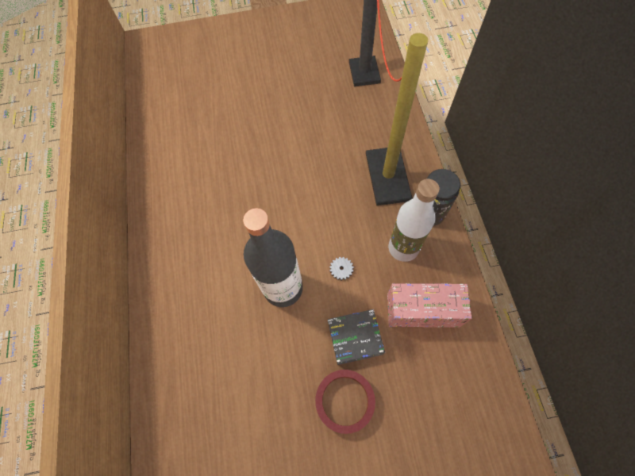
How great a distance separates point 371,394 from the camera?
690 mm

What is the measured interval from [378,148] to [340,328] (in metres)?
0.392

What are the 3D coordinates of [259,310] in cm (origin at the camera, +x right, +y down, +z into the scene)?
(-10.8, 13.5, 77.7)

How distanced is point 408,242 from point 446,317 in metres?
0.139

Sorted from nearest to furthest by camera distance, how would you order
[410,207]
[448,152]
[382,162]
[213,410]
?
[410,207] < [213,410] < [382,162] < [448,152]

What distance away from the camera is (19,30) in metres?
2.029

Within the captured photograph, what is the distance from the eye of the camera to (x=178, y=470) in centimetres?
67.9

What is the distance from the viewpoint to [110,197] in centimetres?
81.1

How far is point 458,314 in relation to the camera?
688 mm

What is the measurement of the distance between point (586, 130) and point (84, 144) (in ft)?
3.404

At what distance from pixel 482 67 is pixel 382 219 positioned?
0.815 meters

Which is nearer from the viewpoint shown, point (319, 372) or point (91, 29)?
point (319, 372)

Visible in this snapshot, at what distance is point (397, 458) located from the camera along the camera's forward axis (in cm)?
67.4

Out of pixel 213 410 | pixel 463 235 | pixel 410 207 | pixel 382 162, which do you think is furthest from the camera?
pixel 382 162

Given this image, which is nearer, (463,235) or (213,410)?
(213,410)

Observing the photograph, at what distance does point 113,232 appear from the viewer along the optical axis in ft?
2.600

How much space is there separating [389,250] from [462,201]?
0.887 metres

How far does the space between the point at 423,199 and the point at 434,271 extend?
0.232 meters

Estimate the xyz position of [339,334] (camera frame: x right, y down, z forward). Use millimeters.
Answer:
(38, 167, 724)

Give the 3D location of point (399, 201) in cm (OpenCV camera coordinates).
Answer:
(16.6, -7.3, 84.7)

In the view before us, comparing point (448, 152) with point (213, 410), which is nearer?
point (213, 410)

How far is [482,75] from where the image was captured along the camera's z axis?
1344mm

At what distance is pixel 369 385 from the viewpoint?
69.6cm
